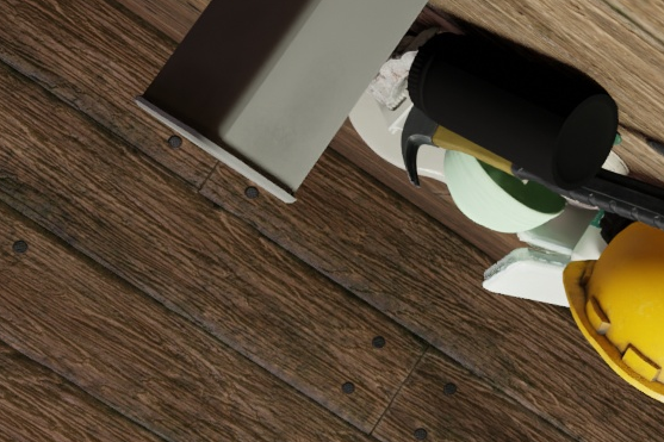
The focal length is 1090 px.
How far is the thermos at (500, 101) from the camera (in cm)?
95.8
